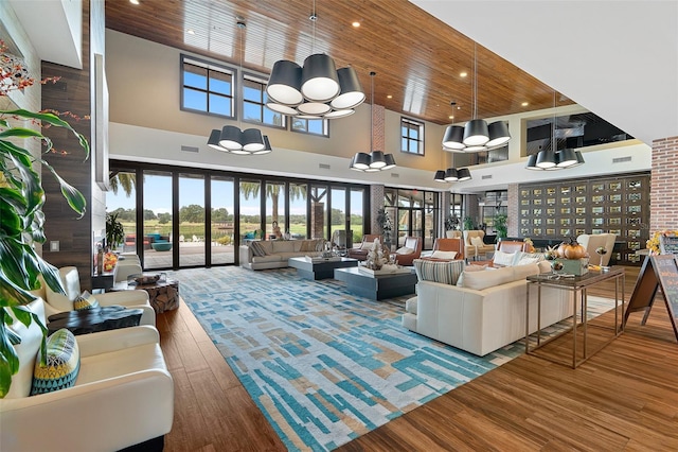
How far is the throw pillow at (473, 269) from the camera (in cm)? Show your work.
Edges: (457, 286), (482, 265)
Actual span ≈ 34.5 cm
Apparent span = √((482 − 457)² + (286 − 265)²) = 33 px
Focal length ≈ 320 px
Distance = focal length × actual span / apparent span = 320 × 34.5 / 33 = 334.5 cm
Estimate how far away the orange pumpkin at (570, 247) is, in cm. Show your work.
Edges: (557, 251), (585, 251)
Actual span ≈ 31.6 cm
Apparent span = 585 − 557 = 28 px
Distance = focal length × actual span / apparent span = 320 × 31.6 / 28 = 361.1 cm
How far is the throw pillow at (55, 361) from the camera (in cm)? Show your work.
Edges: (63, 328), (53, 391)
Actual span ≈ 33.4 cm
Apparent span = √((63 − 53)² + (391 − 328)²) = 64 px
Distance = focal length × actual span / apparent span = 320 × 33.4 / 64 = 167.0 cm
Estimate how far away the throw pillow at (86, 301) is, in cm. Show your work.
Edges: (72, 304), (99, 304)
Actual span ≈ 24.9 cm
Apparent span = 99 − 72 = 27 px
Distance = focal length × actual span / apparent span = 320 × 24.9 / 27 = 295.1 cm
